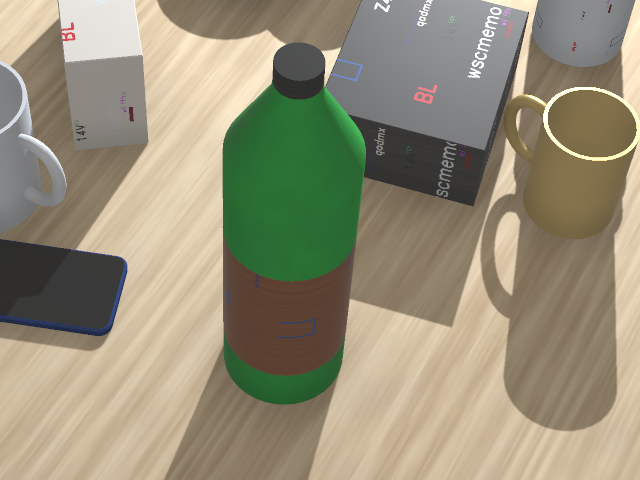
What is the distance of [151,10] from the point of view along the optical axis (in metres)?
1.302

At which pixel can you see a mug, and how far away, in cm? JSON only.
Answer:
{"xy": [570, 178], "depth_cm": 111.9}

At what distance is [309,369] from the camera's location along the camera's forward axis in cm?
104.0

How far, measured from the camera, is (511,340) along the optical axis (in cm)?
111.5

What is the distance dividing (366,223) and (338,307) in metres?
0.184

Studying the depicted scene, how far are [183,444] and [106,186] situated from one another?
241 millimetres

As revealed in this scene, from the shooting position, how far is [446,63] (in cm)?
118.6

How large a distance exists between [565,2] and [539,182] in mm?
175

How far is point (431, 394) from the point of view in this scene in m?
1.083

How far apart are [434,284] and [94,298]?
0.258 meters

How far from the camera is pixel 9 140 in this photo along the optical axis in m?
1.082

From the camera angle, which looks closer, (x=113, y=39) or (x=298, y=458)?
(x=298, y=458)

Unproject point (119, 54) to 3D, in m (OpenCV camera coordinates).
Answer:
(-0.152, -0.141, 1.128)

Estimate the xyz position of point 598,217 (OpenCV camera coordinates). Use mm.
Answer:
(217, -18, 1158)

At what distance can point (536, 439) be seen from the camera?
1065mm

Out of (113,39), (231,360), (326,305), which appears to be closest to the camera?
(326,305)

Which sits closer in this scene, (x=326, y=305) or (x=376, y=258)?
(x=326, y=305)

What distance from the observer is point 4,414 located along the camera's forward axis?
1056mm

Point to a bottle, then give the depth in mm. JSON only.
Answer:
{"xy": [289, 232], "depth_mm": 906}
